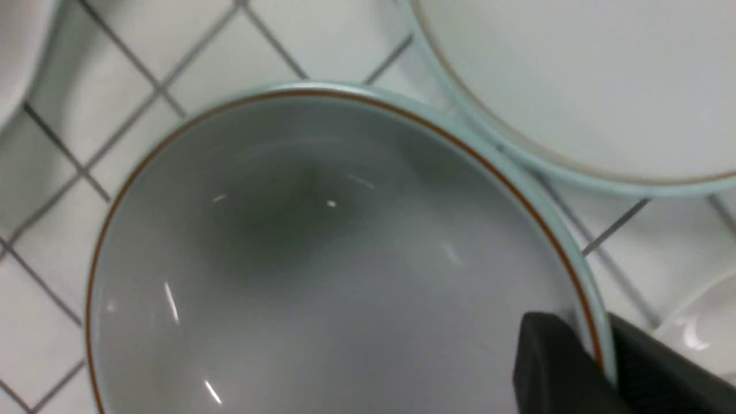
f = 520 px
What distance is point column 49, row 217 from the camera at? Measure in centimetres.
19.0

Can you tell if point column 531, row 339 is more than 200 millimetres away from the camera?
no

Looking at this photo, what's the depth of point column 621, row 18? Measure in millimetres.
170

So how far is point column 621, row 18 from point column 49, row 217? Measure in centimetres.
21.0

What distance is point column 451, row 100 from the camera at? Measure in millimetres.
180

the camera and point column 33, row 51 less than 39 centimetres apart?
yes

